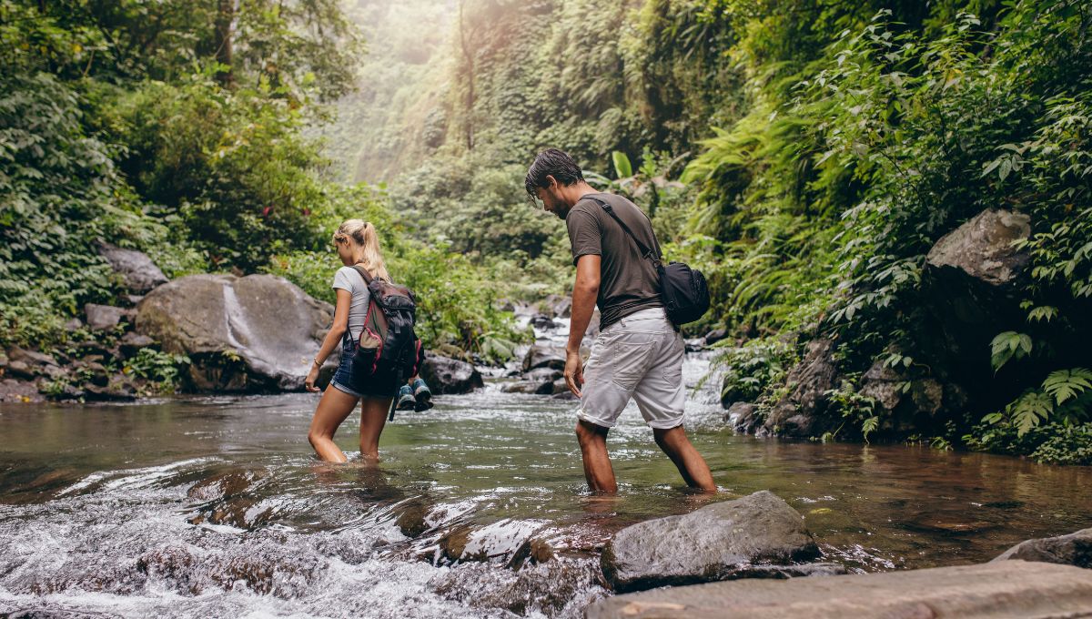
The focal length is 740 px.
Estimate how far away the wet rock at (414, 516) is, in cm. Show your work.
Opposite edges: (412, 501), (412, 537)
Physical span: about 19.7 cm
Span in pixels = 537 - 501 = 36 px
Distance = focal length * physical span / span in pixels = 740 * 19.7 / 36 = 404.9 cm
